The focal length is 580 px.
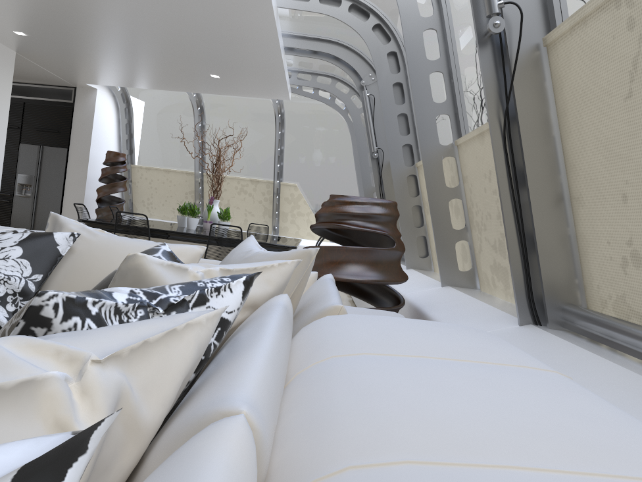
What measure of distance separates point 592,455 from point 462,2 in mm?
3505

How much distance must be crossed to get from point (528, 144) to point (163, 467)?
227 centimetres

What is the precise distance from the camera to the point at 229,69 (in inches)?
301

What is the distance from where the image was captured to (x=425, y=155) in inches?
159

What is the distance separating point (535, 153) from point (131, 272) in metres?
1.87

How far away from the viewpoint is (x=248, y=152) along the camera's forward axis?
10.8 meters

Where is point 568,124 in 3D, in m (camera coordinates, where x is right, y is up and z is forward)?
(0.98, 0.46, 2.30)

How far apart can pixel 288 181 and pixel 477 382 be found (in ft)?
33.0

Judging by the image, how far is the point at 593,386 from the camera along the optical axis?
1.66 meters

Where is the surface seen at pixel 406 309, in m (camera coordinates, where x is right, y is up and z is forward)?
(0.57, -0.46, 3.90)

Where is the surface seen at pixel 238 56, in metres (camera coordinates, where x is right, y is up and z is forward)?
(-0.98, 2.20, 6.95)

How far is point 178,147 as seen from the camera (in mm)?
11154

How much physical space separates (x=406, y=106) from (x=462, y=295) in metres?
2.57

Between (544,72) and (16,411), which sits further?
(544,72)

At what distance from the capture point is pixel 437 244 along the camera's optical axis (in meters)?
4.06

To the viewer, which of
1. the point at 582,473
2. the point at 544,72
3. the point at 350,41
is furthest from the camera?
the point at 350,41

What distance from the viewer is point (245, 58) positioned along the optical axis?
23.0ft

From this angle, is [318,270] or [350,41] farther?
[350,41]

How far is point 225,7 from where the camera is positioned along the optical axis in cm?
534

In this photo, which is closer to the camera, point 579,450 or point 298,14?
point 579,450

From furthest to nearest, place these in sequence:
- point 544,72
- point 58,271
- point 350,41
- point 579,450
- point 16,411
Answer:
point 350,41
point 544,72
point 58,271
point 579,450
point 16,411

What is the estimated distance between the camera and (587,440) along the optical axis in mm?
636

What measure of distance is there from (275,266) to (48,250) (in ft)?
3.04
